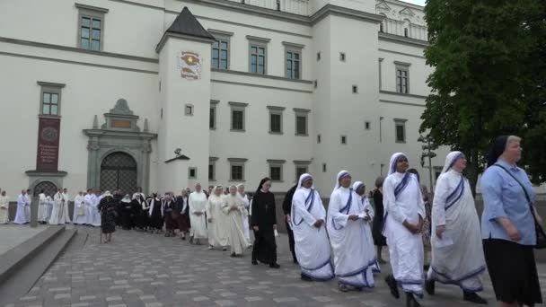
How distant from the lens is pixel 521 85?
21.7 metres

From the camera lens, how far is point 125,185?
30156 millimetres

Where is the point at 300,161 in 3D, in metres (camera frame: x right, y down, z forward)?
(1.99, 0.55, 35.47)

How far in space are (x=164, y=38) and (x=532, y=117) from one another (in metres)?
20.6

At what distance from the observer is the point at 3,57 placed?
89.3 feet

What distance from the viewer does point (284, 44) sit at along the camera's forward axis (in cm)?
3591

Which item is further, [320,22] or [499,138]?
[320,22]

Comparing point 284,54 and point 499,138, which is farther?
point 284,54

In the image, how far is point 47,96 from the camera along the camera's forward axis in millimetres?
28203

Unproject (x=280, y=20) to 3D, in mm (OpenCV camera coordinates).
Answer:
(561, -9803, 35969)

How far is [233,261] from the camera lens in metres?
11.9

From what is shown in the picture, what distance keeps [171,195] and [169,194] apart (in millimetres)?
90

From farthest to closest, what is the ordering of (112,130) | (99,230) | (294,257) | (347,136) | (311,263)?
(347,136) → (112,130) → (99,230) → (294,257) → (311,263)

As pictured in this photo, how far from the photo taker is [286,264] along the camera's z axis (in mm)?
11484

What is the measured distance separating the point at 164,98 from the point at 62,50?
6.48 m

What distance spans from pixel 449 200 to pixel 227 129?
2674cm

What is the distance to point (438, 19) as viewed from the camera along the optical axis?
23.2m

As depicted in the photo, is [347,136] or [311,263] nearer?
[311,263]

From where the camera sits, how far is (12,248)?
40.3ft

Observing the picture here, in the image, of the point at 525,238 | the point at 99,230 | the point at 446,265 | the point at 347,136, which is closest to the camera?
the point at 525,238

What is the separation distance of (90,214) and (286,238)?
12.5m

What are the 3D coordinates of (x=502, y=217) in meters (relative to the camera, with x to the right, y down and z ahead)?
(2.30, 0.64, 4.89)

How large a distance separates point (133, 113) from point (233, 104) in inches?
272
